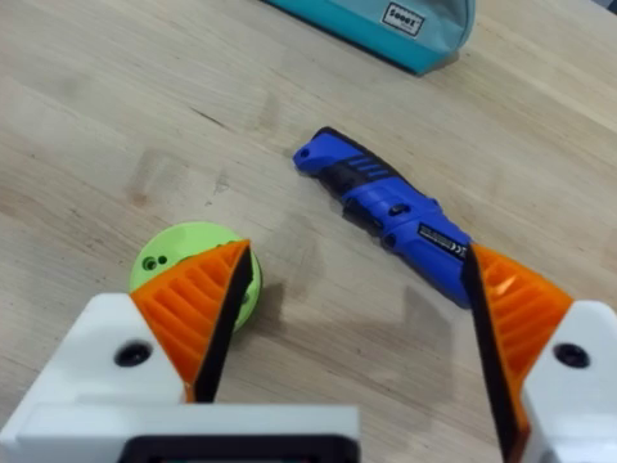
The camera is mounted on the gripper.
What is the depth value of point <355, 237>?
Answer: 37.4 cm.
Estimate how far from the lens point <351, 287> is.
Answer: 36.6 cm.
Which is closest to the camera between point <39, 100> and point <266, 417>?
Answer: Point <266, 417>.
What is the distance between point <351, 287> and point <134, 409>, measured point to point?
Answer: 28.6 cm.
Which of point <88, 19> and point <134, 409> is at the greater distance from the camera?
Answer: Point <88, 19>.
Depth to point <329, 246>, please.
Answer: 37.1 cm.
